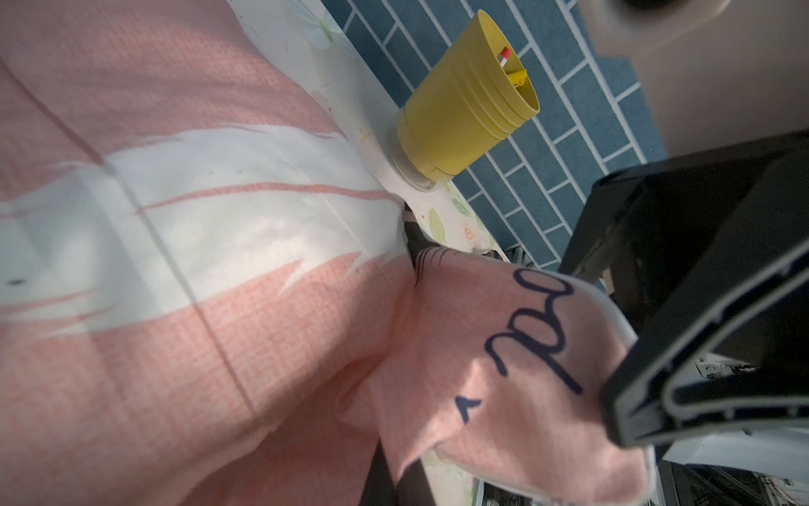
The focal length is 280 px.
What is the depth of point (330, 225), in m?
0.096
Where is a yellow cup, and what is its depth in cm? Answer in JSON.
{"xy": [464, 109], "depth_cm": 30.2}
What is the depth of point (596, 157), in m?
0.422
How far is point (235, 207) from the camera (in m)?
0.075
